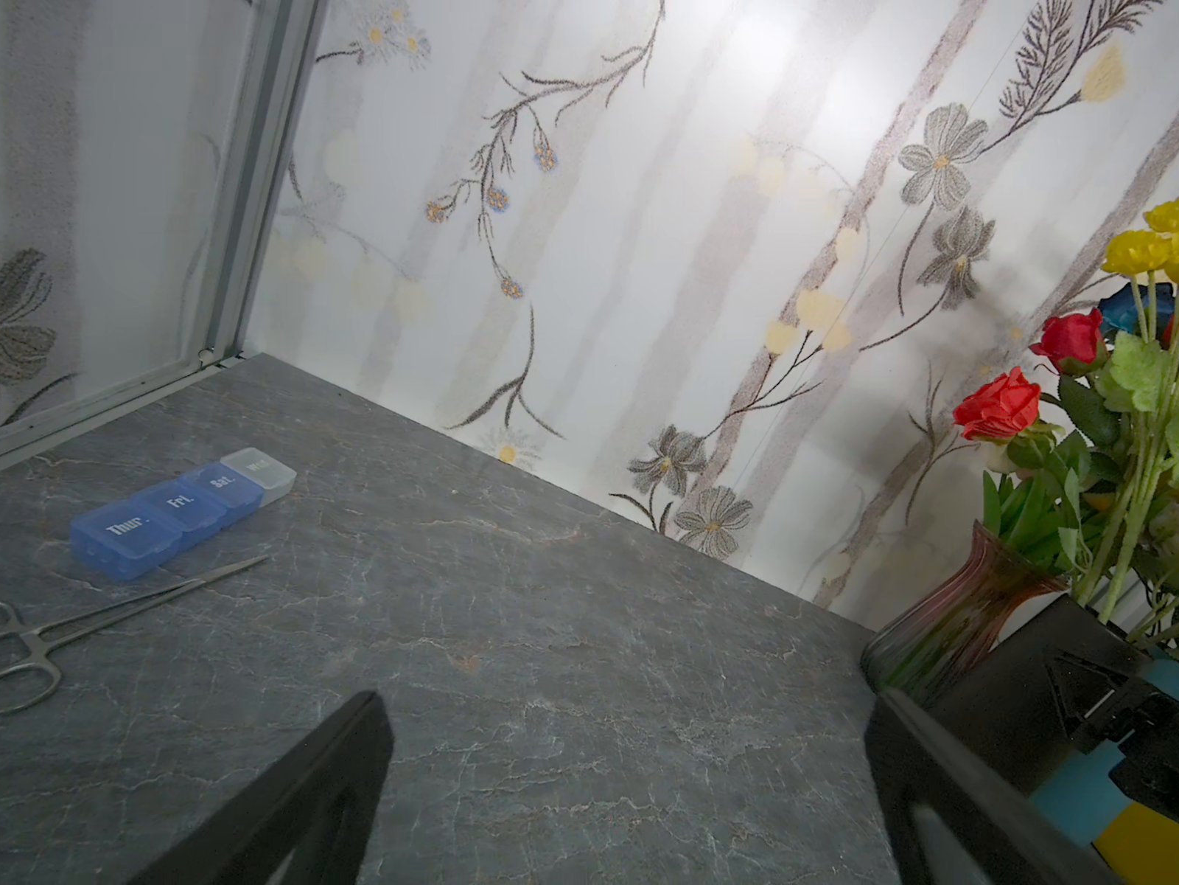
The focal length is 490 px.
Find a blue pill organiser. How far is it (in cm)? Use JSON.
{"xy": [135, 532], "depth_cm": 26.2}
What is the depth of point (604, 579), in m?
0.48
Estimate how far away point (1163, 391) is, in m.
0.39
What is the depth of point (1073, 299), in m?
0.60
